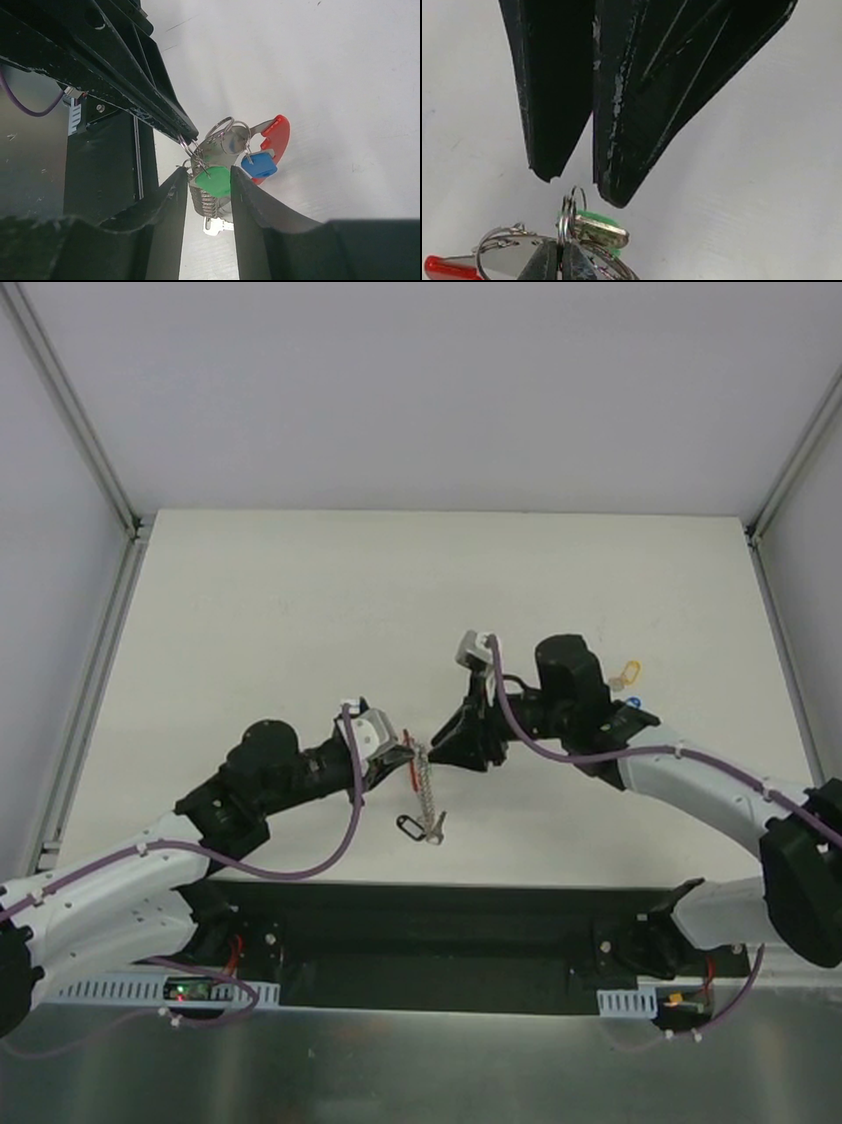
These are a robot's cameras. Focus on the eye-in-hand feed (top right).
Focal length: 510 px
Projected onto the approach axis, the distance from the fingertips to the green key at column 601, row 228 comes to 18 mm.
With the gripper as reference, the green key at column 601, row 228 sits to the right.
